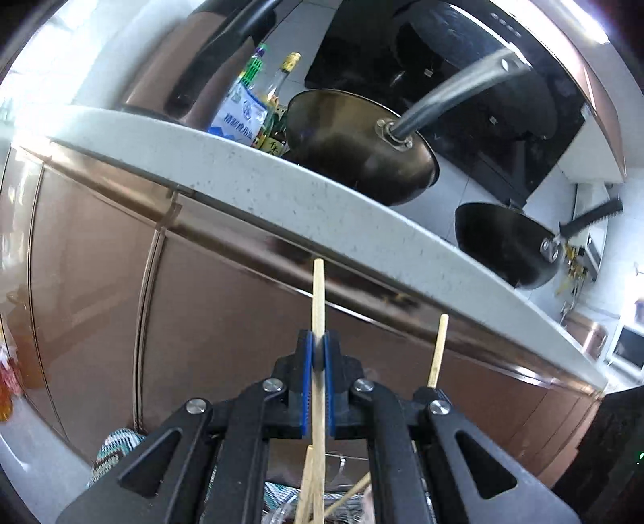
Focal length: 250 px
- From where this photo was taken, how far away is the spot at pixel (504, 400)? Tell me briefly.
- That's 8.9 in.
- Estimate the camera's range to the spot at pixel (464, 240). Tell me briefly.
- It's roughly 19.5 in from the lens.
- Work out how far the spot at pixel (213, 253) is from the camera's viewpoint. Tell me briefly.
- It's 6.8 in away.
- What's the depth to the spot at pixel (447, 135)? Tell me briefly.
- Roughly 24.8 in.
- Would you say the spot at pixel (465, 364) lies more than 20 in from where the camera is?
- Nope.
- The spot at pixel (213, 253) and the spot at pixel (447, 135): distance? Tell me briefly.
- It comes to 31.2 in.
